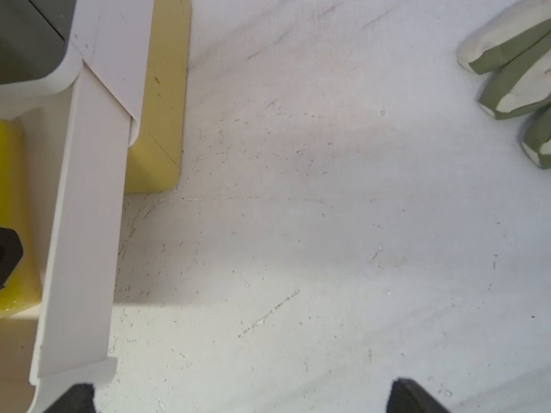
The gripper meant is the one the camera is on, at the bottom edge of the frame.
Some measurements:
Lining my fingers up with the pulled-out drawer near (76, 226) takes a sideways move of 8.0 cm left.
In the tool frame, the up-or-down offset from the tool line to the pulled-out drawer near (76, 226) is 0.8 cm up.
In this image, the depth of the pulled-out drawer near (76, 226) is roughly 16.3 cm.
